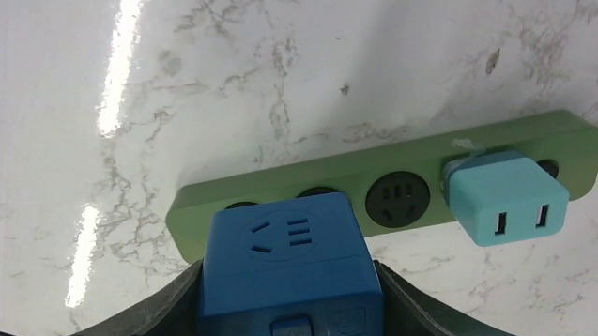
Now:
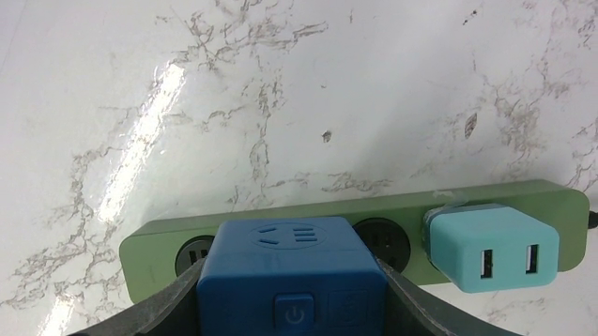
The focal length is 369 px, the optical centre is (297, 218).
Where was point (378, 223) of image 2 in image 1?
[400, 177]
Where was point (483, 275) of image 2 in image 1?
[497, 232]
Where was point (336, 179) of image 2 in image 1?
[356, 130]
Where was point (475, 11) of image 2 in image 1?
out of view
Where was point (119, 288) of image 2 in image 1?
[167, 244]
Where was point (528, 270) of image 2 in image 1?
[538, 224]
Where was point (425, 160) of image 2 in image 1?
[444, 103]
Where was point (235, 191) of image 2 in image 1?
[259, 151]
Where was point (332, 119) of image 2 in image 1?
[350, 72]
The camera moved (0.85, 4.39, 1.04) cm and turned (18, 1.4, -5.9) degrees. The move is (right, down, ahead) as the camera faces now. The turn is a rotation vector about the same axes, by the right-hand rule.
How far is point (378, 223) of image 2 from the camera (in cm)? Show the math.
Same point in image 1: (400, 177)
Lens distortion: small
Corrected for the turn = (400, 177) rotated by (-18, -1.4, 5.9) degrees = (390, 304)
Shift in y = 304 − 223 = 81 px
Pixels from centre = 304 − 218 = 86 px
Depth = (focal length × move down − pixels from centre × move ahead) / shift = (369 × 4.39 − 86 × 1.04) / 81 = (1619.91 − 89.44) / 81 = 1530.47 / 81 = 18.9 cm
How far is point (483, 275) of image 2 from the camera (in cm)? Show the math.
Same point in image 1: (497, 232)
Lens distortion: small
Corrected for the turn = (497, 232) rotated by (-18, -1.4, 5.9) degrees = (491, 374)
Shift in y = 374 − 275 = 99 px
Pixels from centre = 374 − 218 = 156 px
Depth = (focal length × move down − pixels from centre × move ahead) / shift = (369 × 4.39 − 156 × 1.04) / 99 = (1619.91 − 162.24) / 99 = 1457.67 / 99 = 14.7 cm
